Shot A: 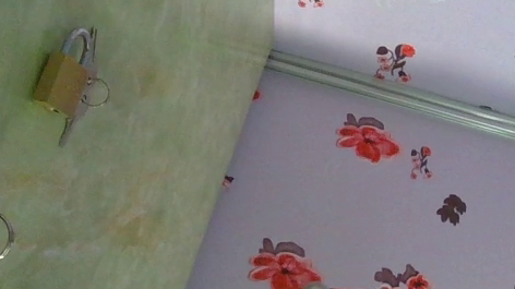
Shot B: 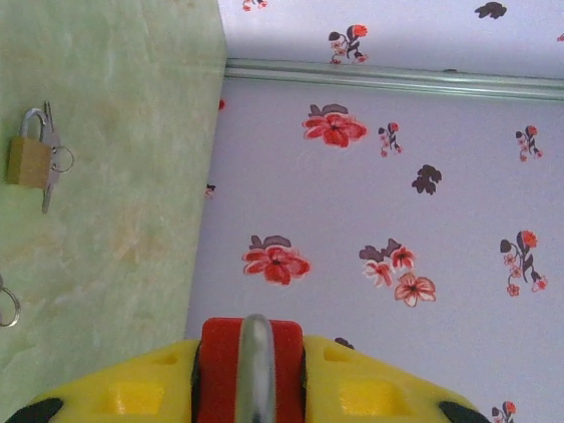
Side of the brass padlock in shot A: left.
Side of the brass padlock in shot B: left.
